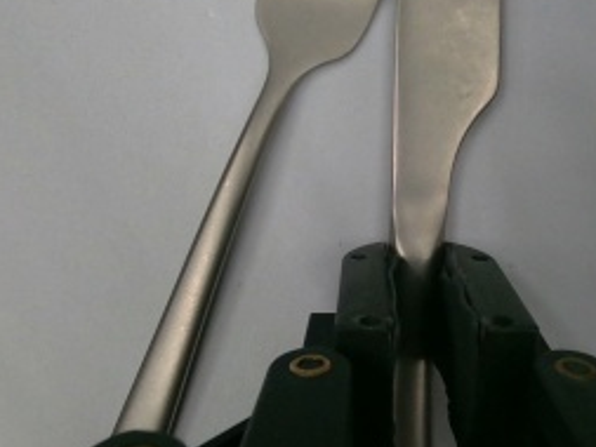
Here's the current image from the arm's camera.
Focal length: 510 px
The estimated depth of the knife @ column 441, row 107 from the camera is 101 mm.
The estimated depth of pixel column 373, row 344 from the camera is 69 mm.
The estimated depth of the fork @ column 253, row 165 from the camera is 107 mm.
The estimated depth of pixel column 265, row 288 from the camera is 108 mm.
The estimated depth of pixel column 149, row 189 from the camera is 111 mm.
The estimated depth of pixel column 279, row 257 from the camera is 108 mm.
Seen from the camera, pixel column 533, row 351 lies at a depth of 66 mm.
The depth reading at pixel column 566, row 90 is 98 mm.
